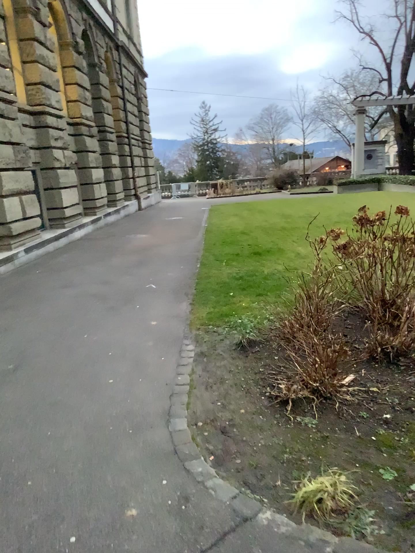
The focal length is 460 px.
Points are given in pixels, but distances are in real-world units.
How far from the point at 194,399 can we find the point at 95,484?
99 centimetres

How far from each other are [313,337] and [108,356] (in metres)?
1.81

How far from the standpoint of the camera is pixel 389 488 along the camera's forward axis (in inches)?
85.3

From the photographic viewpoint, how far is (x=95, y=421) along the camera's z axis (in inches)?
117

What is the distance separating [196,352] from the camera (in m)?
4.05

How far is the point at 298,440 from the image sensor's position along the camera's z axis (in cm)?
259

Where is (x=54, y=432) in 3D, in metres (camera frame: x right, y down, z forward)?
(-0.96, 1.02, 2.89)

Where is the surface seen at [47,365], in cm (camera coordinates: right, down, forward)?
(-136, 81, 393)

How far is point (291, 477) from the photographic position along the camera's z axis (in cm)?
231

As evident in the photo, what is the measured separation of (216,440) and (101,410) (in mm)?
877

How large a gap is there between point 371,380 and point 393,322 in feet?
2.39

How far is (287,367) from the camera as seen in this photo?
338 centimetres

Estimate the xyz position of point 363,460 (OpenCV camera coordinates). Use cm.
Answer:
(81, 98, 238)

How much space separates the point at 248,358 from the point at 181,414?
949 mm

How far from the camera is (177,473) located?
241 centimetres

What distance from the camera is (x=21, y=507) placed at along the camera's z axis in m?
2.22

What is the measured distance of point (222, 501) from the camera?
2.18 metres
